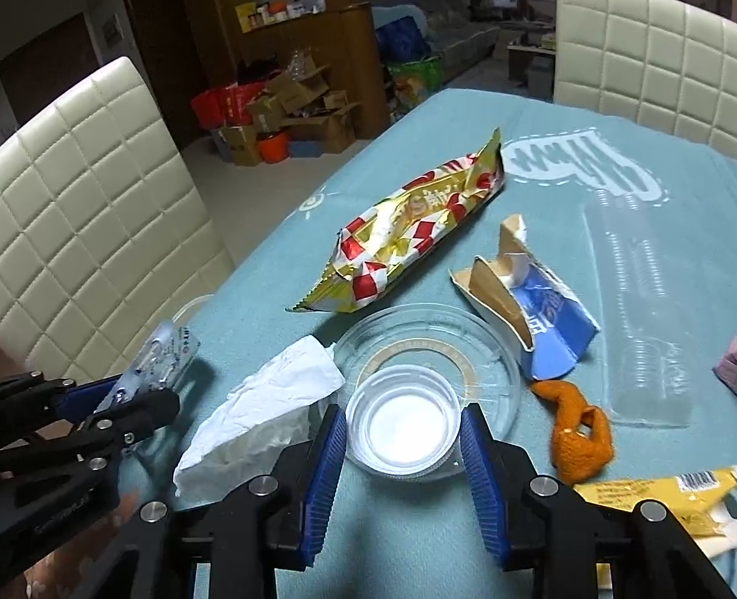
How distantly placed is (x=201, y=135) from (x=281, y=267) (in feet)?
11.64

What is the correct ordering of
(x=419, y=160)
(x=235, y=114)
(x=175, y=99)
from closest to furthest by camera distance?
(x=419, y=160)
(x=235, y=114)
(x=175, y=99)

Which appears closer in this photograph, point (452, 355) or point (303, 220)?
point (452, 355)

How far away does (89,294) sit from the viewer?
1.411 feet

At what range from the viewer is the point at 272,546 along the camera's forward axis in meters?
0.06

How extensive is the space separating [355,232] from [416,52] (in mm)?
2596

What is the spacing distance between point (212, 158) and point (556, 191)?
2.90 metres

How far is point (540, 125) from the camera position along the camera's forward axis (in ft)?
1.13

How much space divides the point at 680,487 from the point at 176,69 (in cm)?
376.3

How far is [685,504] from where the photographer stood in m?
0.08

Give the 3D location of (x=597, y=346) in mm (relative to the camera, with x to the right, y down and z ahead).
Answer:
(116, 22, 163)

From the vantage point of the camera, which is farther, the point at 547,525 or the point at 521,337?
the point at 521,337

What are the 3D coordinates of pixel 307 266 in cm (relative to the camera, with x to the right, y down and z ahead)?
(-4.0, -2.2, 24.3)

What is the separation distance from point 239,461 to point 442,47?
336.0 centimetres

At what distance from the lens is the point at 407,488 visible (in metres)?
0.14

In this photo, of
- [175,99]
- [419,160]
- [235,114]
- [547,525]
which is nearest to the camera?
[547,525]

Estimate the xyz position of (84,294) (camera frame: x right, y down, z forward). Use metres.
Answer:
(-0.410, -0.016, 0.423)

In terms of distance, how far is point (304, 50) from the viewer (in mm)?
1857

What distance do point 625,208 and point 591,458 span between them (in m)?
0.17

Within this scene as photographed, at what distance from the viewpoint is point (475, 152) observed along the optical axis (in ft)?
1.02

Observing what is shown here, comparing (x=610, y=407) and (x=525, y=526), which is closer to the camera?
(x=525, y=526)

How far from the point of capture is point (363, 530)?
5.09 inches

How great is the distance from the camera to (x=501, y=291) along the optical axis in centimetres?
16.7
